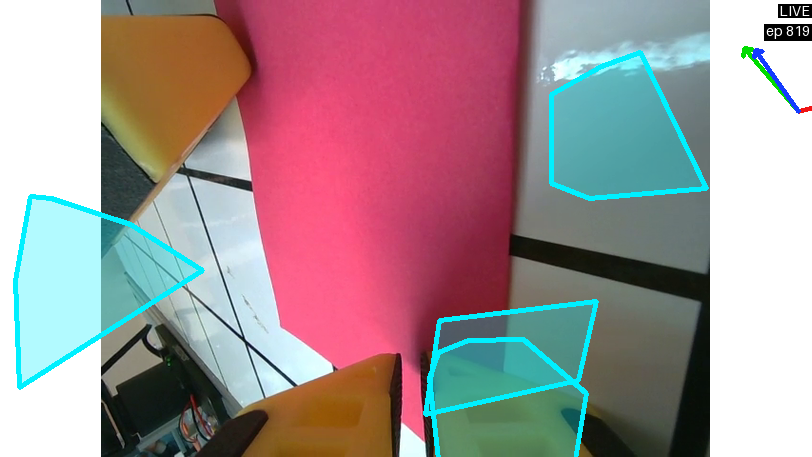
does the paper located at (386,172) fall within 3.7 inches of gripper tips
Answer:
yep
